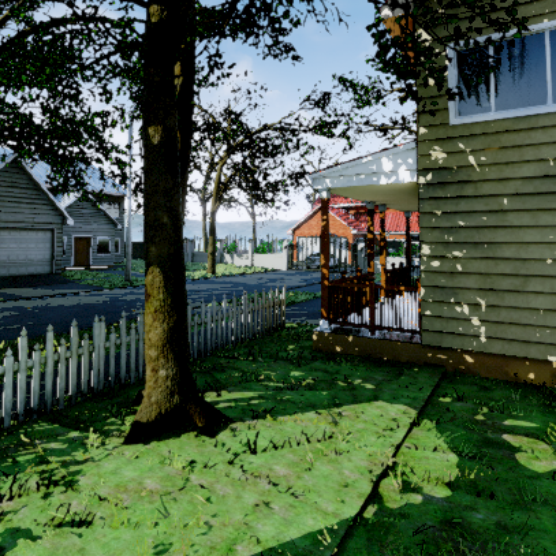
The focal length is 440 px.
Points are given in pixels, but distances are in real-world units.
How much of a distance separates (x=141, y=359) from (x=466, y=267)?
5.47 meters

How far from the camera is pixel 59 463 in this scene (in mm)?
4254

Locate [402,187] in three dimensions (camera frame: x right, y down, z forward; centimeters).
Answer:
(238, -181, 874)

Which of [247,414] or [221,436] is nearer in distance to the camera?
[221,436]

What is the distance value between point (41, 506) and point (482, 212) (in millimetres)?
7077

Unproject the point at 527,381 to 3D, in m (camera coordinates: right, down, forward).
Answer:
(3.71, 1.49, 7.45)

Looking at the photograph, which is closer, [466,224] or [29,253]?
[466,224]

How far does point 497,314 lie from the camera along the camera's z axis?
7.50 meters

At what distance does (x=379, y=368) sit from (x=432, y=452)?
2.91m

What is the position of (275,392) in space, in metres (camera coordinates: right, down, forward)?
(-0.09, 1.56, 6.46)

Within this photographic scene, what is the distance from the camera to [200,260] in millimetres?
40586

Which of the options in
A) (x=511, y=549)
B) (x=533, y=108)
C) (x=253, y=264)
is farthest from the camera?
(x=253, y=264)

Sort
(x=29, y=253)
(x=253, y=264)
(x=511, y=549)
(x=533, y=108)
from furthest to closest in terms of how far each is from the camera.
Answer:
(x=253, y=264) → (x=29, y=253) → (x=533, y=108) → (x=511, y=549)

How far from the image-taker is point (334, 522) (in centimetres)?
363

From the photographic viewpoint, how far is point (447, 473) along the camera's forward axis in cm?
456

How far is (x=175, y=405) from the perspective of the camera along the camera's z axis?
16.5 ft

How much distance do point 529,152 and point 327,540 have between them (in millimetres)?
6327

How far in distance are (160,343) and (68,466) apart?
4.69 feet

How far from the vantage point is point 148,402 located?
16.2 ft

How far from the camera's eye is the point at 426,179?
7750mm

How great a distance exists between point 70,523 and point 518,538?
3267 mm

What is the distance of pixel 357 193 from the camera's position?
9.66 m
